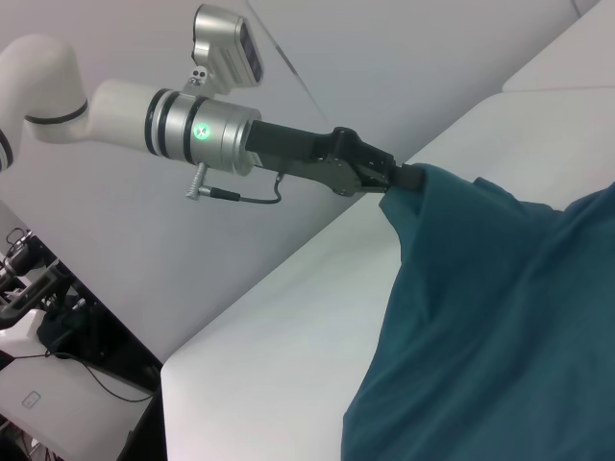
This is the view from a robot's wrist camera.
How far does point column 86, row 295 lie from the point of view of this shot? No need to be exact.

151 cm

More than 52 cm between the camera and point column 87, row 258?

yes

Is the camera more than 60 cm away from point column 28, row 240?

yes

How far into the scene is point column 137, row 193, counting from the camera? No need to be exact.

76 cm

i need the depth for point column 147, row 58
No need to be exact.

74 cm

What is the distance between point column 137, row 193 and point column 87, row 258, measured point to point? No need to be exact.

10 cm

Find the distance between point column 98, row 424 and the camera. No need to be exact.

181 cm

